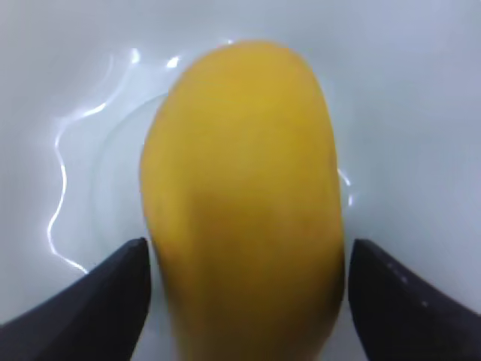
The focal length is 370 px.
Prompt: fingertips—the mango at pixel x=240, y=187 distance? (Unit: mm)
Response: 41 mm

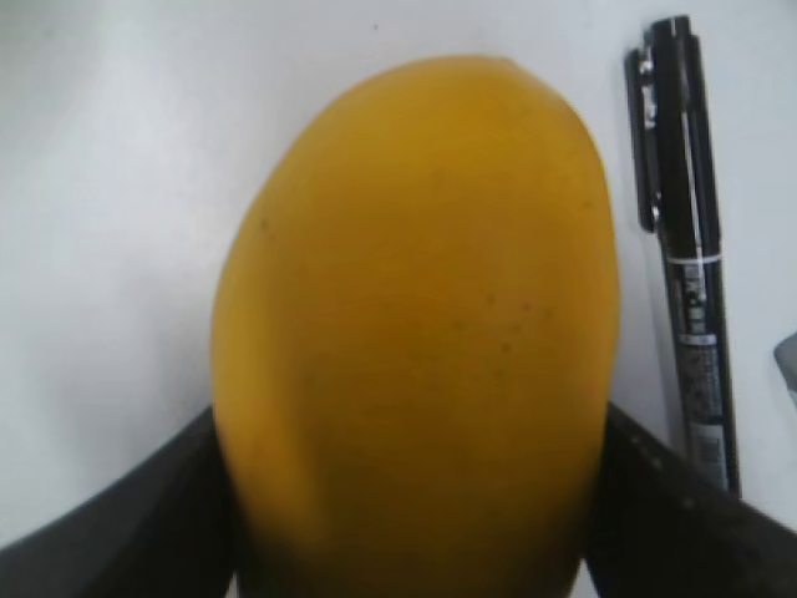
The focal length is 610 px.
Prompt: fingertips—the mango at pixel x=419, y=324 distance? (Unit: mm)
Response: 52 mm

